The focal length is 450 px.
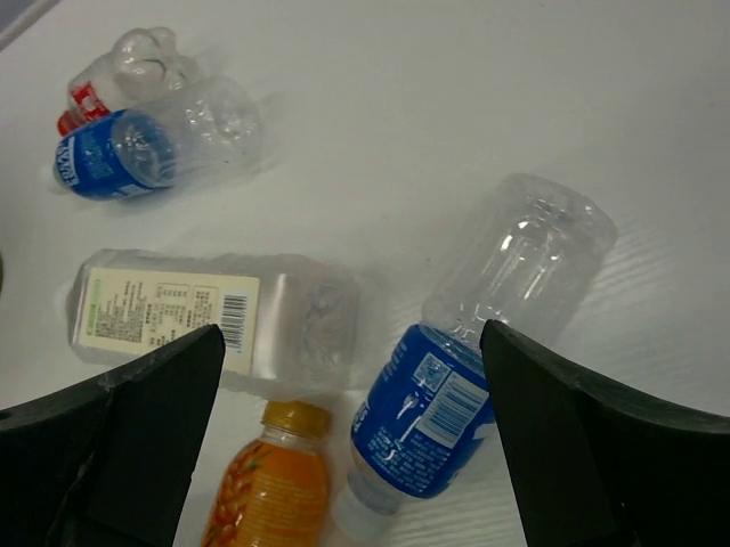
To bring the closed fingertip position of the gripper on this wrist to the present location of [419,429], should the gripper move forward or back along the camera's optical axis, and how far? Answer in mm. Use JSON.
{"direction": "forward", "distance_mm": 62}

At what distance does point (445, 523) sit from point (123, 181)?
334 mm

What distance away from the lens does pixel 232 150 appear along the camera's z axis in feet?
1.073

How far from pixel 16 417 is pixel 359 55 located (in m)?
0.327

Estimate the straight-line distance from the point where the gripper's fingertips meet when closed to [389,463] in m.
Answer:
0.097

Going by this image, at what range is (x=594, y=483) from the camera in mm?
77

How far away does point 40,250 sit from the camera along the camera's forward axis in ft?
1.463

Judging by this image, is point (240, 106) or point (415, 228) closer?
point (415, 228)

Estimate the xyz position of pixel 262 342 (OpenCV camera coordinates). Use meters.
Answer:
(-0.055, 0.035, 0.238)

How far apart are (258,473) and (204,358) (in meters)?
0.145

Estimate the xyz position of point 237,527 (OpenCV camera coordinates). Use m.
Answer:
(-0.071, 0.137, 0.245)

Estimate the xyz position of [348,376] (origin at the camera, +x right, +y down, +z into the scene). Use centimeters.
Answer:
(-1.2, 6.6, 29.9)

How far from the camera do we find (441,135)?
11.85 inches

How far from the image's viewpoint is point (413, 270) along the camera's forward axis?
29.3 cm

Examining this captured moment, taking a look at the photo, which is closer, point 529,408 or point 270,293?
point 529,408

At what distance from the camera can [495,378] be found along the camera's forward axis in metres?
0.135

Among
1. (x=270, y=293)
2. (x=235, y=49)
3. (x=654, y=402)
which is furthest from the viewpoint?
(x=235, y=49)

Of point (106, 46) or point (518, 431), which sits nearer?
point (518, 431)

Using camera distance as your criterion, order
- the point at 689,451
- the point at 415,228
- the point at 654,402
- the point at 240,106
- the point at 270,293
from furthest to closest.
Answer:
1. the point at 240,106
2. the point at 415,228
3. the point at 270,293
4. the point at 654,402
5. the point at 689,451

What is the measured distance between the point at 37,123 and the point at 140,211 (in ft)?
0.694

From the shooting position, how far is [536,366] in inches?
4.06

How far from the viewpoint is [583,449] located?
0.081 meters

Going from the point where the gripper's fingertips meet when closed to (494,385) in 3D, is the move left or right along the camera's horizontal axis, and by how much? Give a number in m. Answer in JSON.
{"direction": "right", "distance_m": 0.044}

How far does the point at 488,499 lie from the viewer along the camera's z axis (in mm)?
255

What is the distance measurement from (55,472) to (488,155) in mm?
273

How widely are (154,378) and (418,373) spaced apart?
0.444 feet

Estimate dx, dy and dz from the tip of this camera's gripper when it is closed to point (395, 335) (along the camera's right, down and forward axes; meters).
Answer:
(0.023, 0.018, 0.141)
